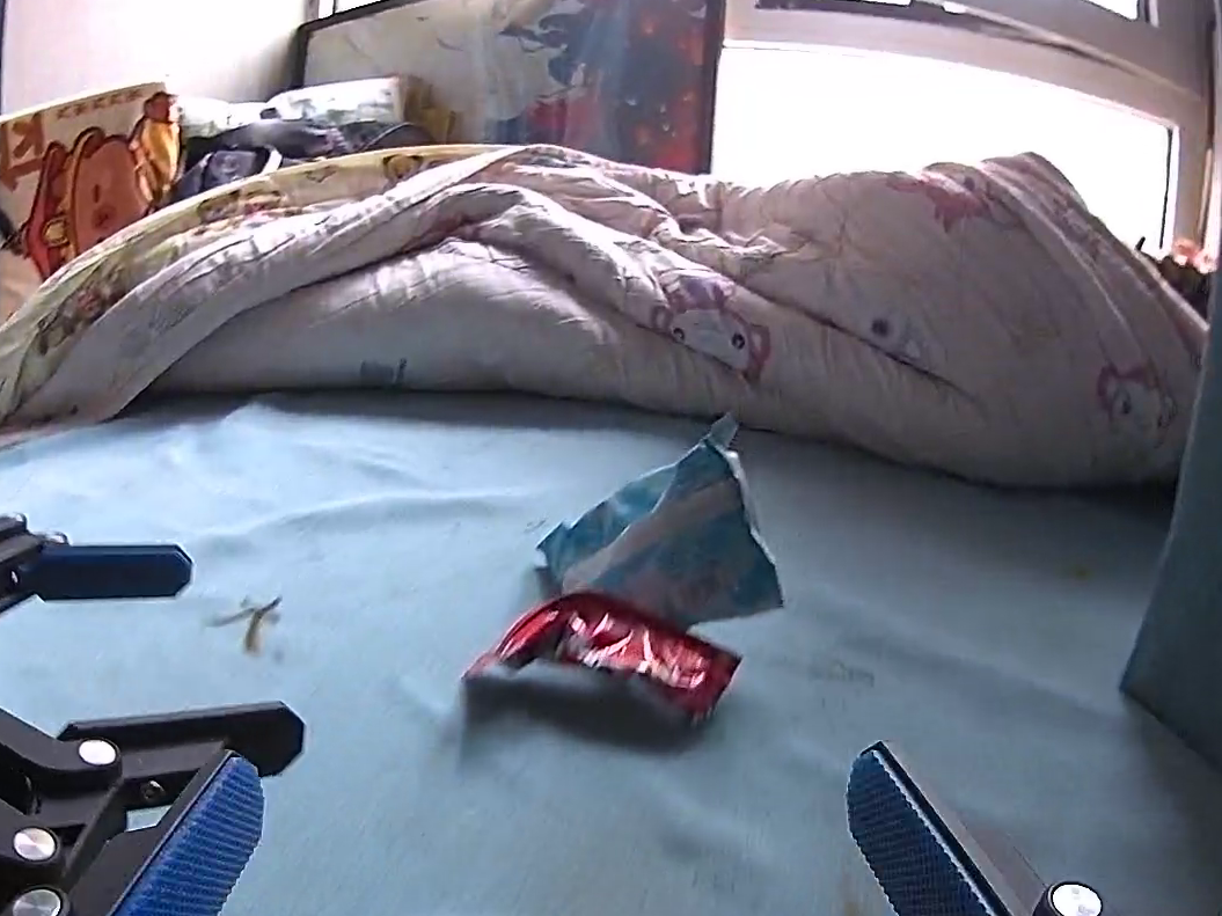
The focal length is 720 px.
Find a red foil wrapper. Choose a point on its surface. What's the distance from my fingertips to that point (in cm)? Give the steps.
Where the fingertips would meet: pixel (559, 756), depth: about 12.9 cm
Red foil wrapper: pixel (592, 629), depth: about 27.8 cm
Forward = object depth - fingertip depth = 27.8 - 12.9 = 14.9 cm
Right of the fingertips: about 1.4 cm
Down from the fingertips: about -0.9 cm
Total distance = sqrt(forward^2 + right^2 + down^2) = sqrt(14.9^2 + 1.4^2 + (-0.9)^2) = 15.0 cm
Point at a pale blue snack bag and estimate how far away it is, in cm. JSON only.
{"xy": [675, 546], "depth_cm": 28.9}
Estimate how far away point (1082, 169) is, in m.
0.564
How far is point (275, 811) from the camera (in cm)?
22.5
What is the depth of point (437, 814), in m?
0.229
